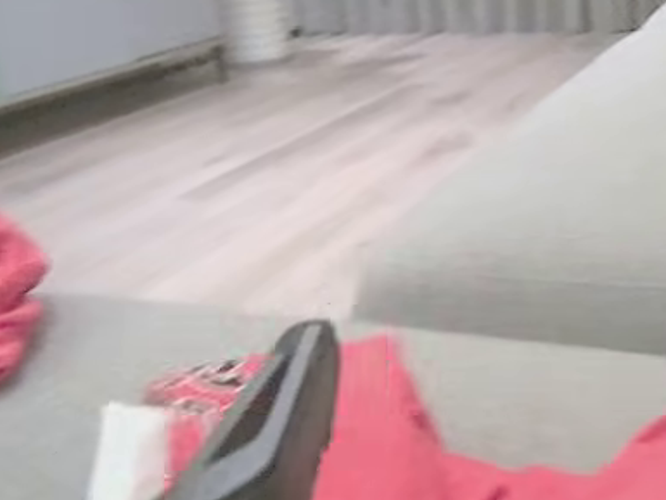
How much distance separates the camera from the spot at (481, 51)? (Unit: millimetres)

3473

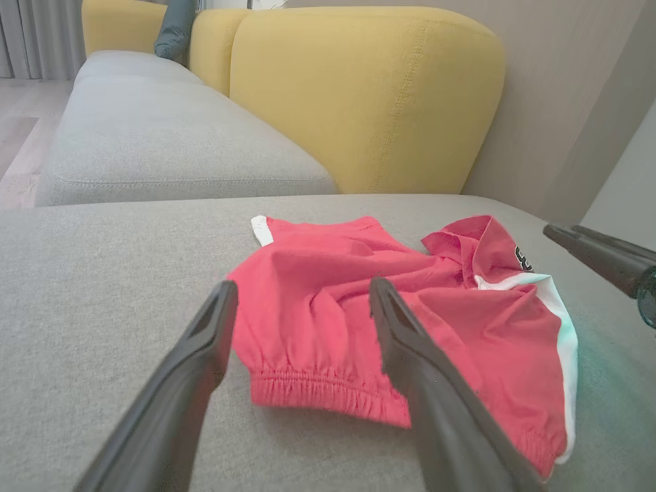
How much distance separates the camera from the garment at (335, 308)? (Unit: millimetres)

226

